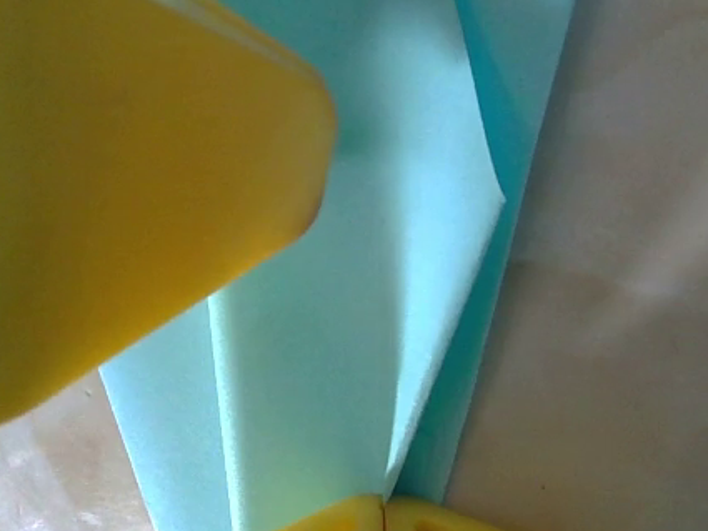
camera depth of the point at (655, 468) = 7 cm
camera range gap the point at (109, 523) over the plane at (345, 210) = 5 cm
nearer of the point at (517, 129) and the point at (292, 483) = The point at (517, 129)
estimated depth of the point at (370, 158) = 8 cm
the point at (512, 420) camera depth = 8 cm
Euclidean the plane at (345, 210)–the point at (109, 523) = 9 cm
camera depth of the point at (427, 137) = 8 cm
